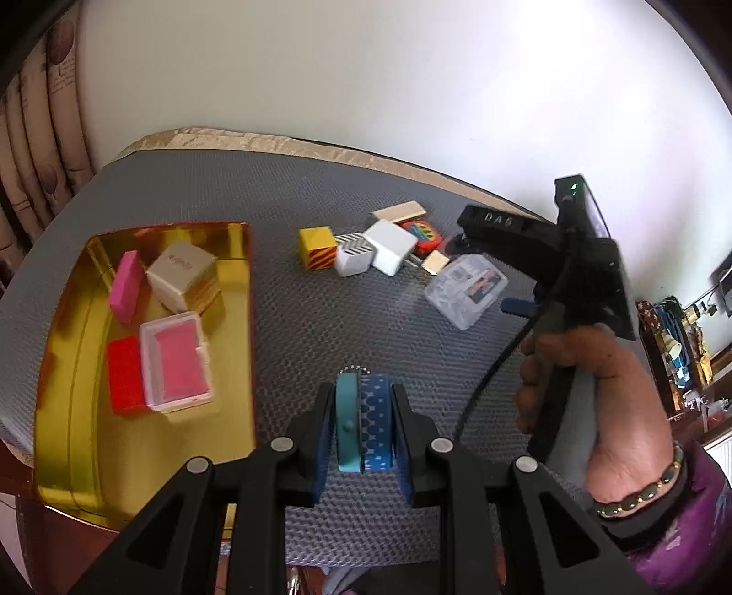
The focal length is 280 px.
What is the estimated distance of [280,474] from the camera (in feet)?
0.228

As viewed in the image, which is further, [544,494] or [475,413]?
[475,413]

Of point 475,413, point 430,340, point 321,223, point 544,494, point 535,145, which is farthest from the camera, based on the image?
point 535,145

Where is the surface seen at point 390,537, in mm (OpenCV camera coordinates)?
(20, 162, 161)

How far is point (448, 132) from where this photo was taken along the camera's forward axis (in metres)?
0.428

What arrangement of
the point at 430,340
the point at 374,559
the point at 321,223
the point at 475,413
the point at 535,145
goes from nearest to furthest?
the point at 374,559, the point at 475,413, the point at 430,340, the point at 321,223, the point at 535,145

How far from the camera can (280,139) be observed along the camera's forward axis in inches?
16.26

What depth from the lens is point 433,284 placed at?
270 mm

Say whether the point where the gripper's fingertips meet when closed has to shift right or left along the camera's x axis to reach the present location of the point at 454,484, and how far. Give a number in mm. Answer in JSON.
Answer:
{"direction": "right", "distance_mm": 24}

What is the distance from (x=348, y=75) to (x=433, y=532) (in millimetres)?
601

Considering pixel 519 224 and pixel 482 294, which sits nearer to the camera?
pixel 519 224

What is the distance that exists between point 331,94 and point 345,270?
1.171 ft

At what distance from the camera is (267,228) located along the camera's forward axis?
0.290 meters

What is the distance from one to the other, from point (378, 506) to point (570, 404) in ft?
0.479

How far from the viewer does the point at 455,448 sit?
0.250ft

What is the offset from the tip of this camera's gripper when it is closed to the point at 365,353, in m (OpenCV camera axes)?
(0.002, -0.003, 0.108)

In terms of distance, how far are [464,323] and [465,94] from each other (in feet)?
1.356

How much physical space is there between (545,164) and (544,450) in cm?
58.6

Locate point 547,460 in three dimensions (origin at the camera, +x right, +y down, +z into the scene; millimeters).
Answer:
(99, 77, 113)

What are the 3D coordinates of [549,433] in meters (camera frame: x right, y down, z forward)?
(0.103, 0.064, 0.121)

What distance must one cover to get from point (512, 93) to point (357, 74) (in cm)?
27.5

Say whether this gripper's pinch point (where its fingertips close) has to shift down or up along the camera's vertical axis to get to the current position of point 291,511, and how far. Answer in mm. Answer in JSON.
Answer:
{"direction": "down", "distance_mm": 100}

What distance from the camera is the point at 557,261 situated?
0.471 feet

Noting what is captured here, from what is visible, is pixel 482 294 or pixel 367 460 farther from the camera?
pixel 482 294

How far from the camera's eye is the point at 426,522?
171 millimetres

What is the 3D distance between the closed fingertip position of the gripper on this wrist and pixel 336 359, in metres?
0.101

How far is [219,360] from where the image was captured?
0.200 meters
